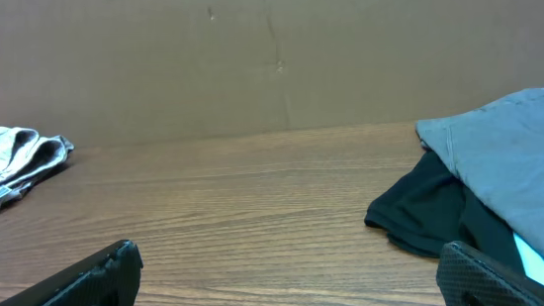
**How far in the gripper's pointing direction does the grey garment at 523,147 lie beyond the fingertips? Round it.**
28 centimeters

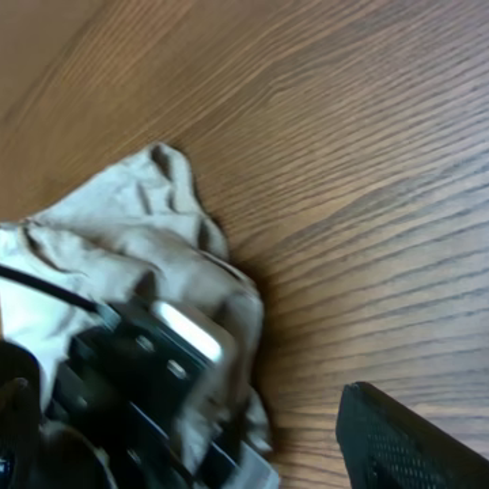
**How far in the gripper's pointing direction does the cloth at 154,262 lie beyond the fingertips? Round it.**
20 centimeters

